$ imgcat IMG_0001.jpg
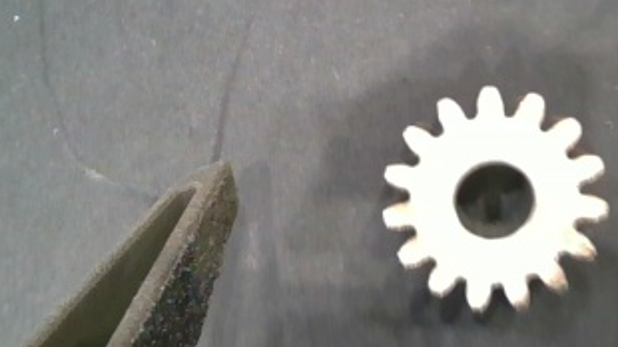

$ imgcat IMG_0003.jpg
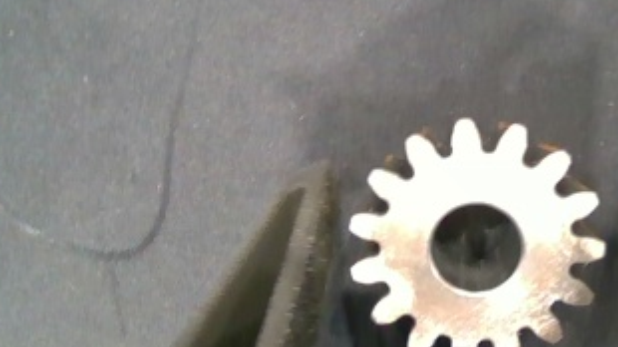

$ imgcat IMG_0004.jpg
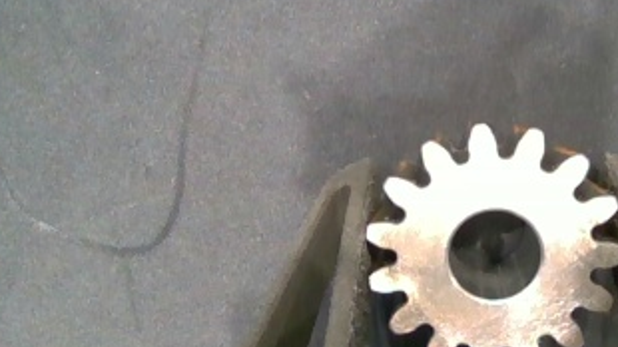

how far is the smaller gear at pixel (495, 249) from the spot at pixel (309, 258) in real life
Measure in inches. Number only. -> 1.5
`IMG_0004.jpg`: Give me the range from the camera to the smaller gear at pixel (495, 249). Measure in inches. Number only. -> 4.5
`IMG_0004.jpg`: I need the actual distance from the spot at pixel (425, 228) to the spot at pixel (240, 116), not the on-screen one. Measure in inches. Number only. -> 1.9
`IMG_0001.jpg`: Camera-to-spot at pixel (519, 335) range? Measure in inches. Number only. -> 5.6
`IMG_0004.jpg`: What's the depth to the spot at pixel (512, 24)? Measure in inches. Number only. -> 4.6
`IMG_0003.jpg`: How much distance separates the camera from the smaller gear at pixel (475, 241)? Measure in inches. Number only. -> 4.7
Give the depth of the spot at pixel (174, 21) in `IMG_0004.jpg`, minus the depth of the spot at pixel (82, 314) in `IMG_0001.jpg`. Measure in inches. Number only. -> 1.6
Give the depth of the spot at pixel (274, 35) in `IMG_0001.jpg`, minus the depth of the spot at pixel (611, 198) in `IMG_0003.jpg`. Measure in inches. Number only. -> 1.2
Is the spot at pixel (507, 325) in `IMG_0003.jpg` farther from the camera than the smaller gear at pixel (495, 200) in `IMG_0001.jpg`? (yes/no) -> No.
